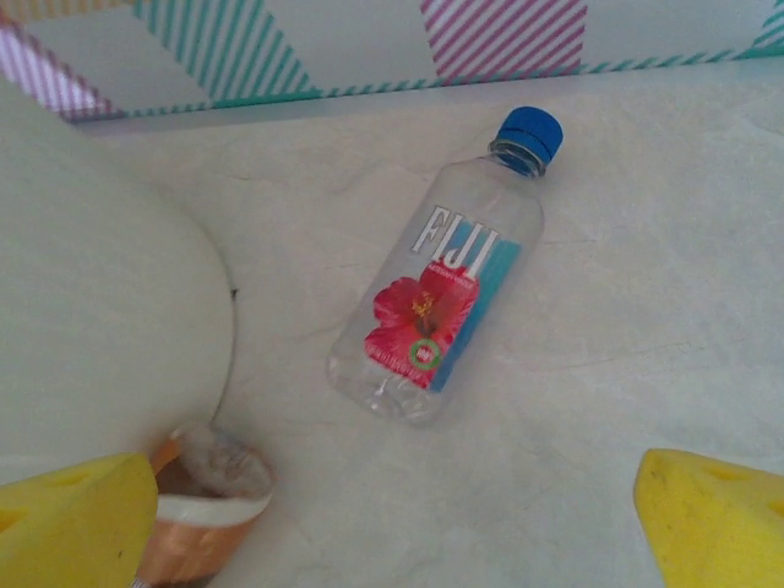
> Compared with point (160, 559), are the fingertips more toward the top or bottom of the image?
Top.
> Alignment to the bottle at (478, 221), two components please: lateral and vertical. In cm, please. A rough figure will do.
Right 4 cm, then up 1 cm.
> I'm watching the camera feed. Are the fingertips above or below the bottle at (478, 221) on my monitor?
Below.
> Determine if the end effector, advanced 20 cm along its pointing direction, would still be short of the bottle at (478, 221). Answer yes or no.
No.
